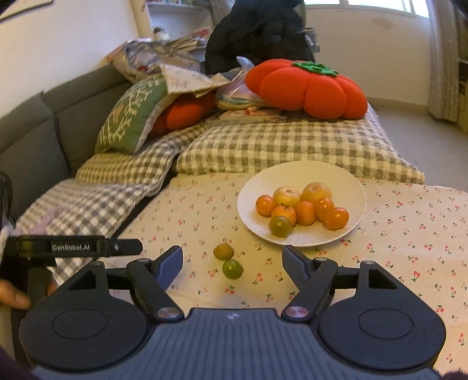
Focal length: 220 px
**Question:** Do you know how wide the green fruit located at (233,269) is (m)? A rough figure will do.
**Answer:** 0.03 m

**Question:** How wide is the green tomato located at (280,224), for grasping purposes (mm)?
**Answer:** 33 mm

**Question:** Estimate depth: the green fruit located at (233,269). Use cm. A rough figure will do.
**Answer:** 29 cm

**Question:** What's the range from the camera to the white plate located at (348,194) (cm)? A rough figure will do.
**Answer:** 33 cm

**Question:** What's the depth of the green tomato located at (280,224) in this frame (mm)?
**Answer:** 289 mm

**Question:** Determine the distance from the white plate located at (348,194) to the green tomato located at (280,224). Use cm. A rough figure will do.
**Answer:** 14 cm

